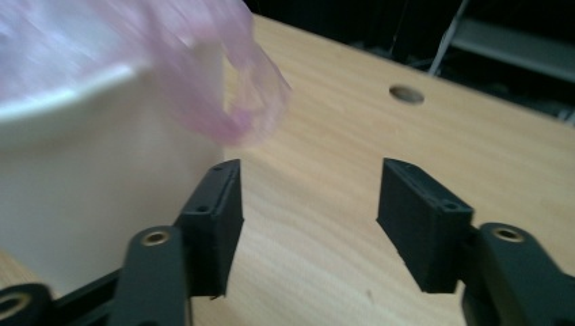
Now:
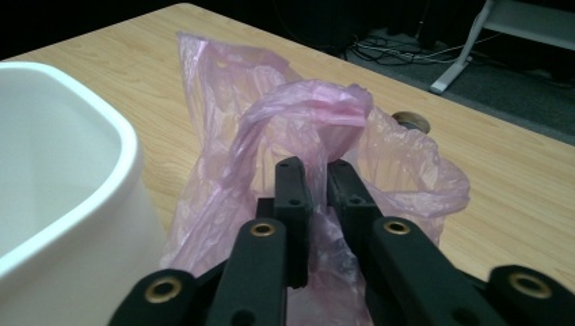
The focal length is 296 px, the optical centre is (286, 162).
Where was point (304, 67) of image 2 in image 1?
[306, 47]
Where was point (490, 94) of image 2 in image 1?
hidden
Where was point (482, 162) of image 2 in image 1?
[469, 125]
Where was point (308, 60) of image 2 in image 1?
[308, 42]
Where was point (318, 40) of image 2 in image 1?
hidden
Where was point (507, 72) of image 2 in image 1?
[471, 86]
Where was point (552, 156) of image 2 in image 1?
[525, 124]
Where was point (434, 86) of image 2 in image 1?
hidden
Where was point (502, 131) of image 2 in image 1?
[483, 103]
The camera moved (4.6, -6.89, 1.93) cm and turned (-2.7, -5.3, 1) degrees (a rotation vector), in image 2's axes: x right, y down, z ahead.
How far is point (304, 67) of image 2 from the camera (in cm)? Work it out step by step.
In image 1: (306, 47)
Lens distortion: small
Without the rotation = (306, 47) rotated by (2.7, 5.3, -1) degrees = (332, 29)
Disparity in y = 29 − 67 = -38 px
Pixels from centre = 29 − 162 = -133 px
Depth = (focal length × move down − pixels from centre × move ahead) / disparity = (296 × (-6.89) − (-133) × 1.93) / (-38) = (-2039.44 − (-256.69)) / (-38) = -1782.75 / (-38) = 46.9 cm
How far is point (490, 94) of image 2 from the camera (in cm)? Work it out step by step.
In image 1: hidden, so can't triangulate
Estimated depth ≈ 155.7 cm
